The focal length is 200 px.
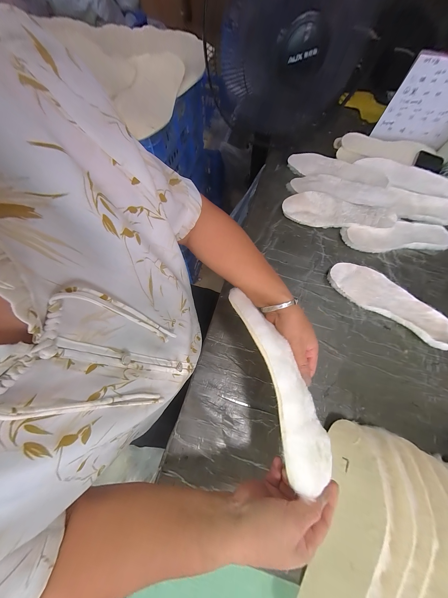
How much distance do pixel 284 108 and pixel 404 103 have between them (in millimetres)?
324

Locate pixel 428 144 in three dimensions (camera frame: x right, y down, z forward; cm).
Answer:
(63.2, -47.6, 61.3)

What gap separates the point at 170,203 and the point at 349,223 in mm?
472

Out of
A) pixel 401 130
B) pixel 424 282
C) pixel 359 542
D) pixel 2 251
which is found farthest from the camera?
pixel 401 130

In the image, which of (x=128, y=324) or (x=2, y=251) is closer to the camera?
(x=2, y=251)

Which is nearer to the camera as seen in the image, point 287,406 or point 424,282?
point 287,406

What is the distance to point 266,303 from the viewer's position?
1.030 feet

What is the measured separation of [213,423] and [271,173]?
65.9 cm

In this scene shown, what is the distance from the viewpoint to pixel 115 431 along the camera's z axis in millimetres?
205

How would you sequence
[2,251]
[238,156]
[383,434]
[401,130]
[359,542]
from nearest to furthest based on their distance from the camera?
[2,251] → [359,542] → [383,434] → [401,130] → [238,156]

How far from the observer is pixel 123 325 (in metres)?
0.224

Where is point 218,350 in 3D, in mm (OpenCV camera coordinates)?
(-11, 106, 406)

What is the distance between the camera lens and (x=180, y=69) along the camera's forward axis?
1.803ft

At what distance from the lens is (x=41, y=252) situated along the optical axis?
6.11 inches

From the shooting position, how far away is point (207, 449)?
1.133ft

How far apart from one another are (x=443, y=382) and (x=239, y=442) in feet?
1.410

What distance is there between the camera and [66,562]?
19.6 cm

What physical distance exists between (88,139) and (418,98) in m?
0.820

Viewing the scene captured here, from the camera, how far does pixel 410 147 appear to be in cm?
60.6

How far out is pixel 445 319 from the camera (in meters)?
0.428

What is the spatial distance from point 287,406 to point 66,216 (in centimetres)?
29.3

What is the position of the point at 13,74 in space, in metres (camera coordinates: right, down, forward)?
(-0.149, -0.159, 0.140)
